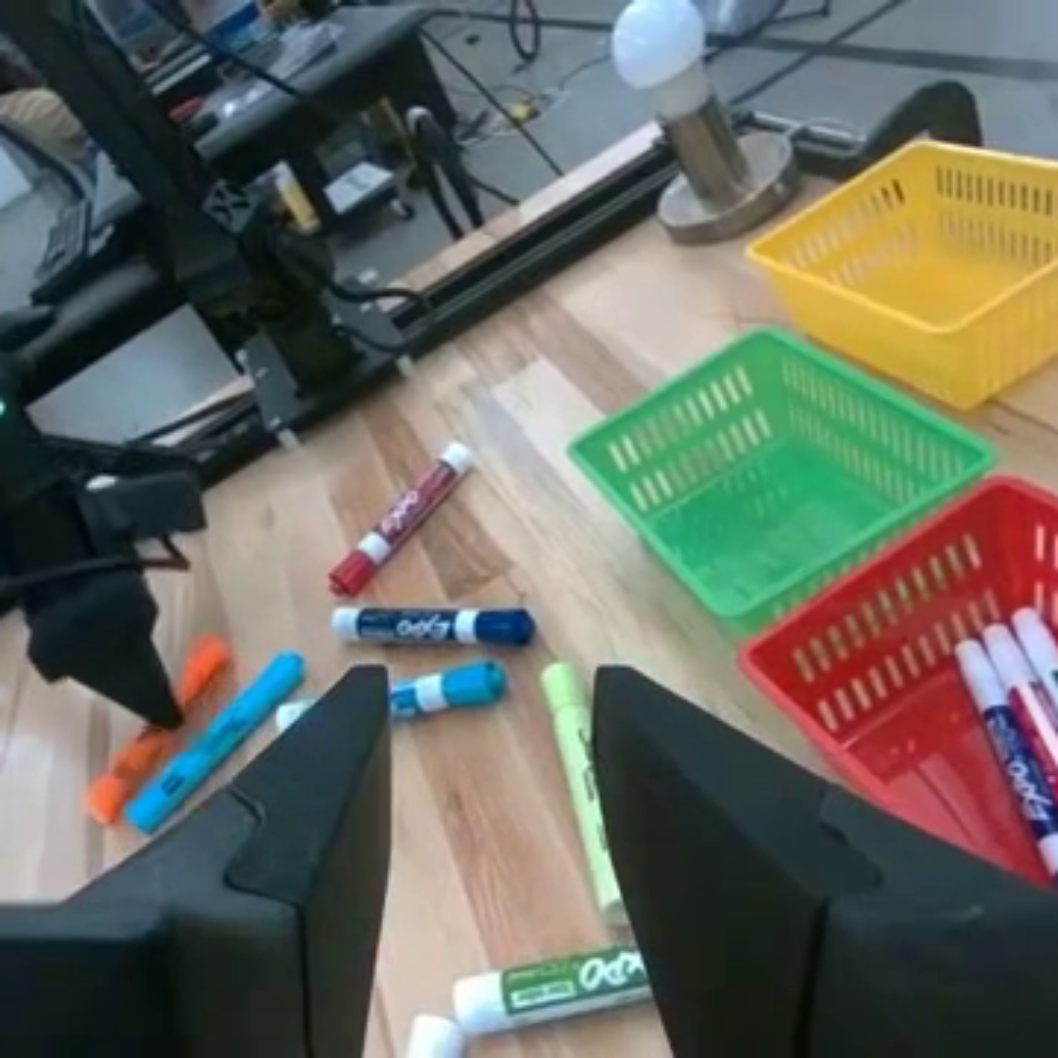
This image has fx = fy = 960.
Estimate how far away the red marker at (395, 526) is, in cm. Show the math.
Physical size ≈ 12.2 cm
Edges: (334, 593), (465, 450)
Size in pixels = √((465 - 334)² + (593 - 450)²) = 194 px
Depth = focal length × physical size / size in pixels = 960 × 12.2 / 194 = 60.4 cm
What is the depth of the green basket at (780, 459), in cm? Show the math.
Physical size ≈ 12.7 cm
Edges: (653, 546), (883, 383)
Size in pixels = √((883 - 653)² + (546 - 383)²) = 282 px
Depth = focal length × physical size / size in pixels = 960 × 12.7 / 282 = 43.2 cm
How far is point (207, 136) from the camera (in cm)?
112.5
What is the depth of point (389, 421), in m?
0.693
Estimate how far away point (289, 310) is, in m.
0.714
